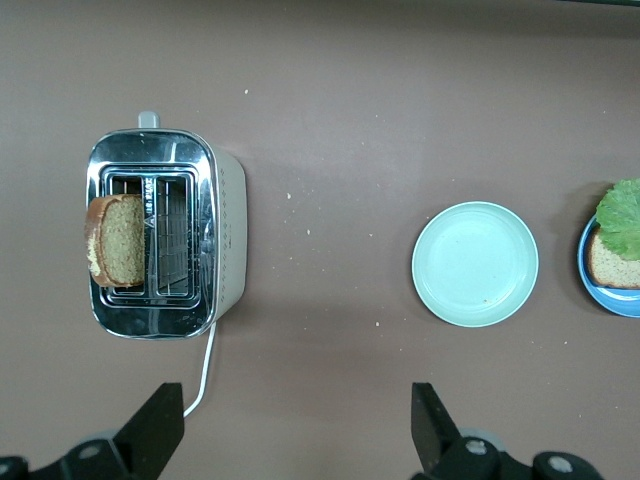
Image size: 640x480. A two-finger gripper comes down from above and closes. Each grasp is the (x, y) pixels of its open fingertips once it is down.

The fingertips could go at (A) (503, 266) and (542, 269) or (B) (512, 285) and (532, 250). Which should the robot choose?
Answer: A

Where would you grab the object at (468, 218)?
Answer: [[447, 327], [460, 294]]

